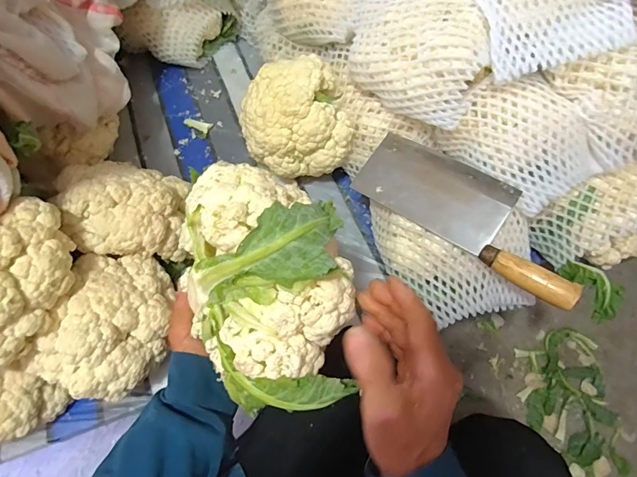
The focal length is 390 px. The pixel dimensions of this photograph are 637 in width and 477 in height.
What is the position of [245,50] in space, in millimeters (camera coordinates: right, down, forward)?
(-145, -373, 771)

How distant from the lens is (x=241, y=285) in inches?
11.42

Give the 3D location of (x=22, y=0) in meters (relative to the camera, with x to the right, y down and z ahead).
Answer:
(-0.312, -0.252, 0.411)

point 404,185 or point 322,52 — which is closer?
point 404,185

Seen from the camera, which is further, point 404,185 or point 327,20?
point 327,20

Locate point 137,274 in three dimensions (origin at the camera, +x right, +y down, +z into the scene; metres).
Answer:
(-0.210, 0.042, 0.453)

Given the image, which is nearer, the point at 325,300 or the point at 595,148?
the point at 325,300

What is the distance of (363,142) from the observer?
0.56 meters

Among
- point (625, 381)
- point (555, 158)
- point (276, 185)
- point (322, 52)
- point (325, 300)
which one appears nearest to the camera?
point (325, 300)

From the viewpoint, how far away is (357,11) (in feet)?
1.72

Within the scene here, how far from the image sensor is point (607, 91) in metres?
0.43

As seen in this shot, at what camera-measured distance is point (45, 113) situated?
1.460ft

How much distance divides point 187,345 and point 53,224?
18.0 centimetres

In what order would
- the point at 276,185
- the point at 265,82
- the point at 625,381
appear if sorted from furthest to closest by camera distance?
the point at 625,381, the point at 265,82, the point at 276,185

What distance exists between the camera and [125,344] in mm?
405

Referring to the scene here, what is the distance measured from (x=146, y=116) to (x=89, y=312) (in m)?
0.41

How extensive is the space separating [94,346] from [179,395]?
9.7cm

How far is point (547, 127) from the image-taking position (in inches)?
17.51

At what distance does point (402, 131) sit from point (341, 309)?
0.34 m

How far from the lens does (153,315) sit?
42.7 centimetres

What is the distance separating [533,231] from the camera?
1.767 ft

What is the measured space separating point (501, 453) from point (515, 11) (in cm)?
47.1

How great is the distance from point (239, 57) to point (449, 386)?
28.14 inches
